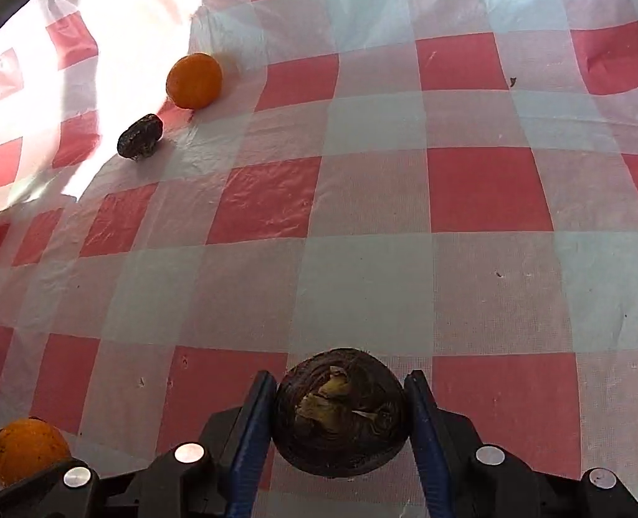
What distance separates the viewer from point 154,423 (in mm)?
158

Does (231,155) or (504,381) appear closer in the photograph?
(504,381)

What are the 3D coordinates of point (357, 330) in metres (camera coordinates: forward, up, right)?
(0.157, -0.029, 0.016)

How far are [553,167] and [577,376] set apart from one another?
0.111 meters

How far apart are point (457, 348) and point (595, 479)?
0.087 meters

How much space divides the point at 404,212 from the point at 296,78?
160mm

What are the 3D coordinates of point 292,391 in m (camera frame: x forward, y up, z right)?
(0.098, -0.035, -0.007)

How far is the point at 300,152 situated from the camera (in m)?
0.225

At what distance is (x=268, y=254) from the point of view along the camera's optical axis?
190 millimetres

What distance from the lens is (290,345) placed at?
0.529 feet

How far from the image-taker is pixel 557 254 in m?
0.149

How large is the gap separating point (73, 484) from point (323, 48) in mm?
301

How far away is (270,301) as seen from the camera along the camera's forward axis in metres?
0.175

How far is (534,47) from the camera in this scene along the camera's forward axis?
8.30 inches

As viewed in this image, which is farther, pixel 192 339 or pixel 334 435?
pixel 192 339

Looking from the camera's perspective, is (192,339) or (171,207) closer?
(192,339)

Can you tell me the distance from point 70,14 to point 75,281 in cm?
26.9

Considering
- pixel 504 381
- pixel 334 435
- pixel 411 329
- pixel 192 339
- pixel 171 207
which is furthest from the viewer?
pixel 171 207

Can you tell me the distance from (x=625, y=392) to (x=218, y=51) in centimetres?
35.1

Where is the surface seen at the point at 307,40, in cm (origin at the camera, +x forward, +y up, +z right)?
(26.7, 17.1, -1.1)

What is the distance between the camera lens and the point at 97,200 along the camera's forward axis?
26.9cm

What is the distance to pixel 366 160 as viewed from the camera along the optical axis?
8.12 inches

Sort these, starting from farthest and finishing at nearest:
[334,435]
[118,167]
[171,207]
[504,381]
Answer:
[118,167]
[171,207]
[504,381]
[334,435]
